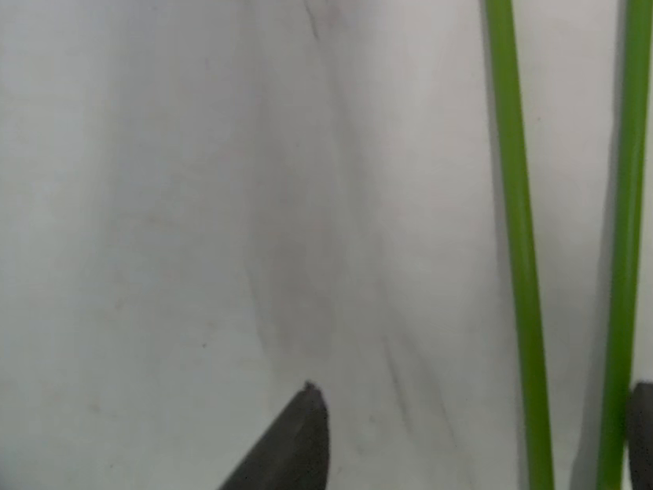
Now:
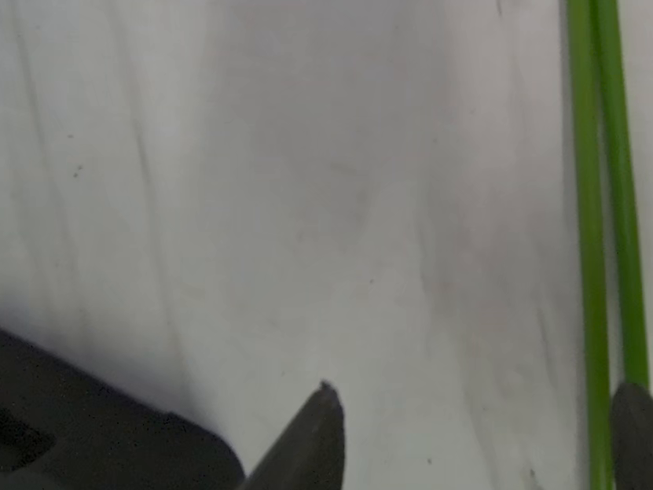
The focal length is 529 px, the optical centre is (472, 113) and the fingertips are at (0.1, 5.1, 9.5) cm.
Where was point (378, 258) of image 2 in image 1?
[210, 319]
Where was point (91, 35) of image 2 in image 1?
out of view
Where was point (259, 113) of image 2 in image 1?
[61, 171]
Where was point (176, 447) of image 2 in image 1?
out of view
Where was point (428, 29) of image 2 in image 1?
[242, 60]
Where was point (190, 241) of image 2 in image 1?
out of view
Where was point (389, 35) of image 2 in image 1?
[200, 70]
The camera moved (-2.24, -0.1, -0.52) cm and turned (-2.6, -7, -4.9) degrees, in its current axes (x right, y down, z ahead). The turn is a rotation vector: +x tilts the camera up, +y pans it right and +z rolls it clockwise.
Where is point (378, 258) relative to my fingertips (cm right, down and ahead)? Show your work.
Same point in image 1: (210, 319)
Lens distortion: small
Corrected for the turn = (210, 319) rotated by (2.6, 7, 4.9) degrees = (275, 263)
Parallax in x = 275 − 378 = -103 px
Pixels from centre = 275 − 472 = -197 px
Depth = (focal length × move right − pixels from centre × move ahead) ÷ parallax = (529 × (-2.24) − (-197) × (-0.52)) ÷ (-103) = (-1184.96 − 102.44) ÷ (-103) = -1287.4 ÷ (-103) = 12.5 cm
Right of the camera ≈ -2.2 cm
Down from the camera ≈ 3.2 cm
From the fingertips = (right, down, depth) − fingertips = (-2.2, 3.2, 12.5) − (0.1, 5.1, 9.5) = (-2.3, -1.9, 3.0) cm
If I closed now, would that point be between the fingertips? no
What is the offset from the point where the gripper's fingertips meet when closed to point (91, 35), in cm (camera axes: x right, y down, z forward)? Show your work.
Same point in image 1: out of view, so can't triangulate
Estimated depth ≈ 13.7 cm
Right of the camera = (x − centre x) × depth ÷ focal length = (91 − 472) × 13.7 ÷ 529 = -9.9 cm
Down from the camera = (y − centre y) × depth ÷ focal length = (35 − 113) × 13.7 ÷ 529 = -2.0 cm
From the fingertips = (right, down, depth) − fingertips = (-9.9, -2.0, 13.7) − (0.1, 5.1, 9.5) = (-10.0, -7.1, 4.2) cm
If I closed now, would that point be between the fingertips? no
